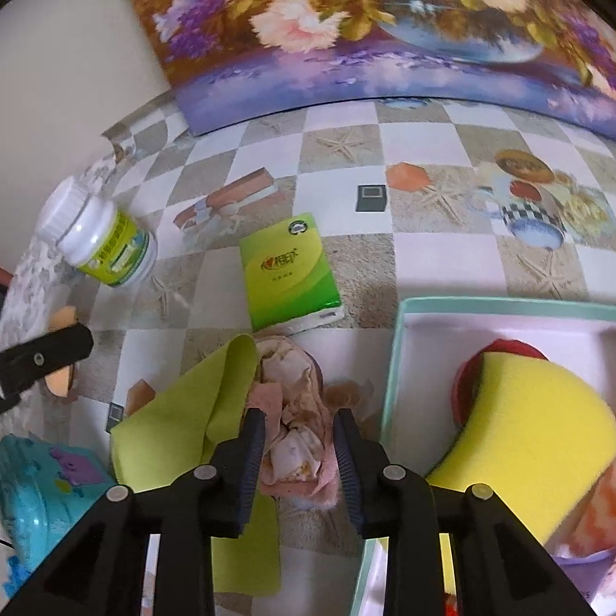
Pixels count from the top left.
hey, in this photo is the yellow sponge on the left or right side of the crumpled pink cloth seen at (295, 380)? right
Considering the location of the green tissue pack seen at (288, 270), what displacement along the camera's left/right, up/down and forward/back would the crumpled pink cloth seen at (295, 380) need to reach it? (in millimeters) left 4 / up 55 / forward 14
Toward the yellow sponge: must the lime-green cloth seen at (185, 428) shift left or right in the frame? right
